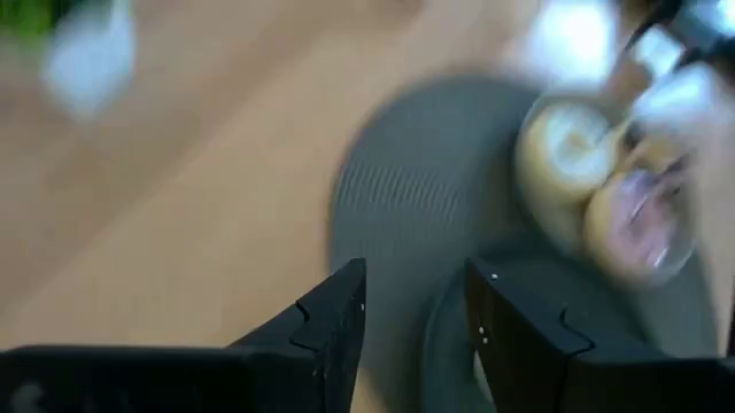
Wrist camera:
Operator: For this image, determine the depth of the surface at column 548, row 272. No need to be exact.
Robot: 303 mm
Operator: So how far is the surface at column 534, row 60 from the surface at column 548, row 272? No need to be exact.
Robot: 254 mm
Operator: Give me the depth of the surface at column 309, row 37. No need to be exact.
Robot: 339 mm
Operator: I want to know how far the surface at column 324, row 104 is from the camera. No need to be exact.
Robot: 317 mm
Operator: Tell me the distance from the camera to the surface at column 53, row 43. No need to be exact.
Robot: 199 mm
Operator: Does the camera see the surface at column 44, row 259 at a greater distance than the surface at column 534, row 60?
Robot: no
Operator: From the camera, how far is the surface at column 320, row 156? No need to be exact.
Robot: 298 mm
